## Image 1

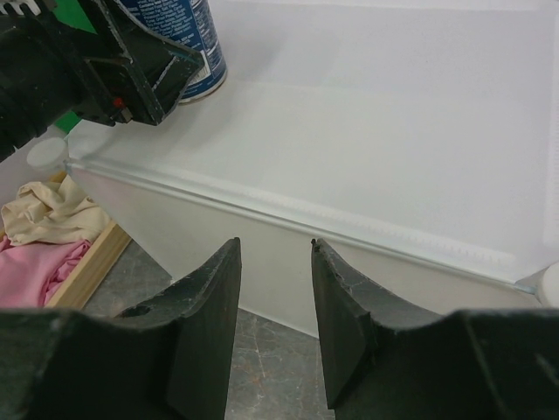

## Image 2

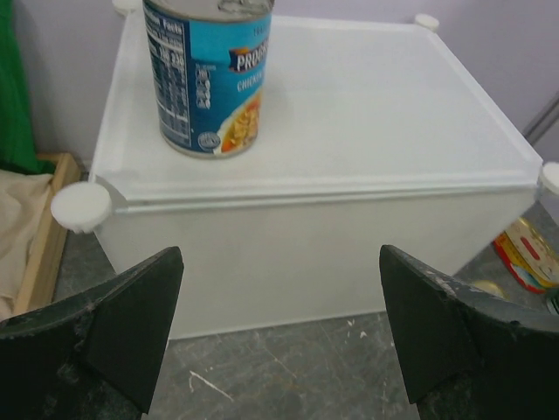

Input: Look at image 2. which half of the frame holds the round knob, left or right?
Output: left
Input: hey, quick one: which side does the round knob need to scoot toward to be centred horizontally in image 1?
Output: right
